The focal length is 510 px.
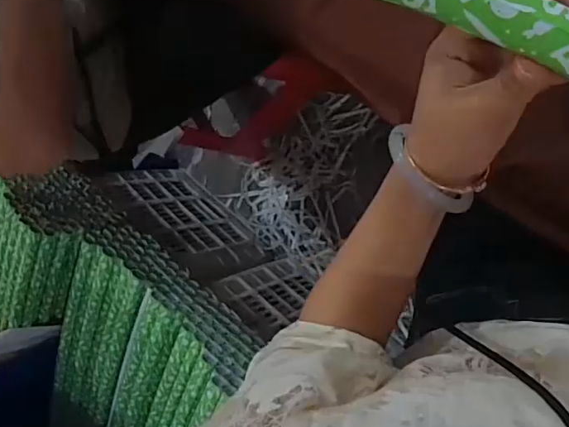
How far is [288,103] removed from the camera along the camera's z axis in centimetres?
134.6

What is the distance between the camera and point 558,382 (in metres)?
0.300

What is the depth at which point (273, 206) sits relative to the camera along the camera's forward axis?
140.5 cm

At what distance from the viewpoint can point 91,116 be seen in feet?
2.596

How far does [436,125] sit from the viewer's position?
0.831 ft

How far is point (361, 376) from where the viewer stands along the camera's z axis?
303 mm

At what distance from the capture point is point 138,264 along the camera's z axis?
101.6 cm

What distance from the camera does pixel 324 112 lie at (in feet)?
4.381

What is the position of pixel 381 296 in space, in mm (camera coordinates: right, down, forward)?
(66, 57, 341)

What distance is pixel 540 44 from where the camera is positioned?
180mm

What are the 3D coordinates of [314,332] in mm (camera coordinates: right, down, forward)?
(20, 84, 357)

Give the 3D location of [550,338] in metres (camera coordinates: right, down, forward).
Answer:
(0.182, 0.088, 0.310)
